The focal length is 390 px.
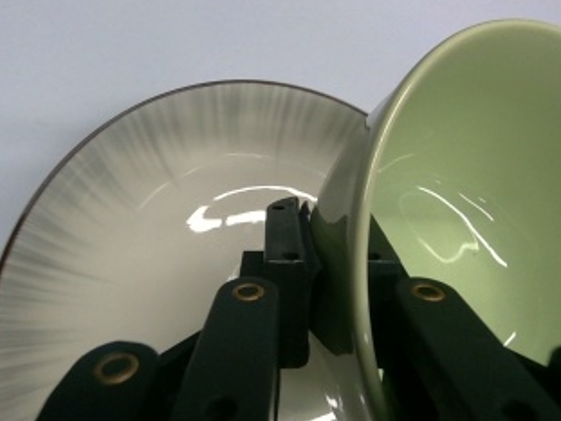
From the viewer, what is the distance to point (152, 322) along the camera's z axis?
0.142 meters

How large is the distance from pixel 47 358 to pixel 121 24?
0.144 m

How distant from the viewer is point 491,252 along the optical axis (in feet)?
0.560

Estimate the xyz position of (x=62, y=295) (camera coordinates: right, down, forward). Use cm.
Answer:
(-7.1, 2.8, 12.6)

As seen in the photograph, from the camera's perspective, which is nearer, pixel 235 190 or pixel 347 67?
pixel 235 190

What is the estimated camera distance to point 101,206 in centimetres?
13.6

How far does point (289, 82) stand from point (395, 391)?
16.3 centimetres

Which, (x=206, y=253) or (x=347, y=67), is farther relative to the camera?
(x=347, y=67)

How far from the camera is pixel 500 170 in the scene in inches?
6.46

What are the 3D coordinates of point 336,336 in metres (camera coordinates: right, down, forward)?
(0.012, 0.026, 0.081)

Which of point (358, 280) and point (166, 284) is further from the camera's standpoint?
point (166, 284)

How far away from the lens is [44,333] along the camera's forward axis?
11.9 centimetres

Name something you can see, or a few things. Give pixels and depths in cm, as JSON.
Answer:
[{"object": "bowl", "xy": [507, 203], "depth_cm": 16.8}, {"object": "plate", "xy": [127, 219], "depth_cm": 14.4}]

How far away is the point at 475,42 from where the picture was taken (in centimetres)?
9.9

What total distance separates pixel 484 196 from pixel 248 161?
0.340ft

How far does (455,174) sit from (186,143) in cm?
11.4

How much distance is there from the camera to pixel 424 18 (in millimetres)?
250

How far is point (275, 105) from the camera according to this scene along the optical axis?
163 mm
